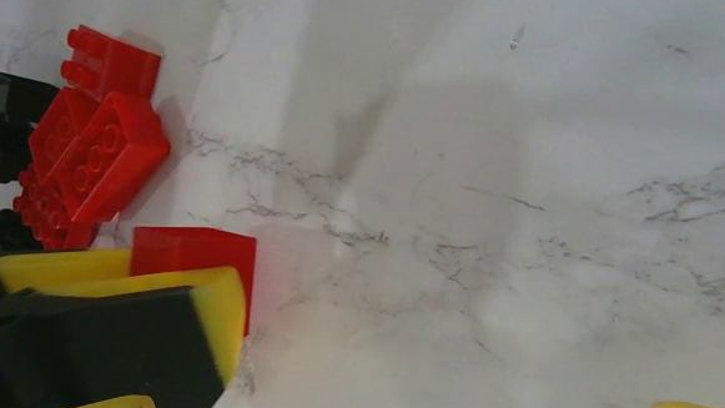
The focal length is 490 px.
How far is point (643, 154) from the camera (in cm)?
12.8
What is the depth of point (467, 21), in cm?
15.5
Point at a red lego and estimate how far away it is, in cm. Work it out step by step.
Pixel: (106, 64)
Endpoints: (96, 98), (119, 40)
Size in pixels = √((119 − 96)² + (98 − 40)²) = 62 px
Actual size ≈ 3.1 cm
Distance = focal length × actual size ÷ size in pixels = 490 × 3.1 ÷ 62 = 24.5 cm
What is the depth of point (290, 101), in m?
0.196
